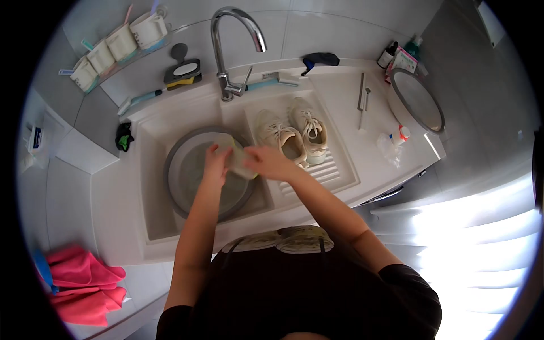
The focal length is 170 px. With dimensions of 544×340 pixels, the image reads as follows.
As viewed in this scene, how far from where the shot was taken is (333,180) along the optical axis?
1.894 ft

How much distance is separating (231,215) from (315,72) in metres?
0.690

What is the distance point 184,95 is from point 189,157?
0.265 metres

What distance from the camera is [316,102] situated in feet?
2.070

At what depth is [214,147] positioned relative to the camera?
49.8cm

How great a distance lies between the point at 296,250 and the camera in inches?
8.73

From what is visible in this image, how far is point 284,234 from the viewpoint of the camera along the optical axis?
0.253m

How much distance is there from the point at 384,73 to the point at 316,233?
37.90 inches

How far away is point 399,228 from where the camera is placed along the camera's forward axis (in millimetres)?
1043

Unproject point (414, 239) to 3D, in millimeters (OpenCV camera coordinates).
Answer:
(977, 500, 923)

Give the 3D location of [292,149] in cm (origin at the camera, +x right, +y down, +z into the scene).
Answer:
(3.7, -7.2, 55.3)

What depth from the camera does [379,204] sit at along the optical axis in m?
1.462

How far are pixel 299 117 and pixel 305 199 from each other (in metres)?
0.306

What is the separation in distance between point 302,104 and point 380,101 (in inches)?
16.07

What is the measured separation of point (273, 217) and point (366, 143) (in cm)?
42.1

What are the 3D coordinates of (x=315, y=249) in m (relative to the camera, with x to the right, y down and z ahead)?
(0.047, 0.108, 0.221)

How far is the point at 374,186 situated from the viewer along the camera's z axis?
1.853 feet

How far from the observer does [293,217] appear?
51.1 centimetres
